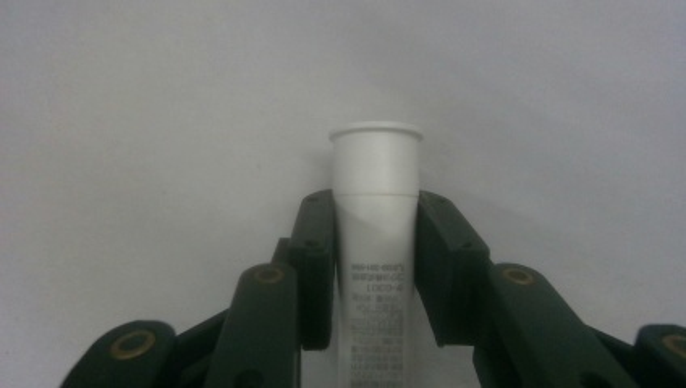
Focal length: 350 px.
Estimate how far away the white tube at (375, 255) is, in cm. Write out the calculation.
True size ≈ 1.6 cm
Edges: (340, 255), (413, 255)
Size in pixels = 413 - 340 = 73 px
Distance = focal length * true size / size in pixels = 350 * 1.6 / 73 = 7.7 cm
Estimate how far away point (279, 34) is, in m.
0.125
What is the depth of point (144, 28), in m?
0.127
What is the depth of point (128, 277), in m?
0.115
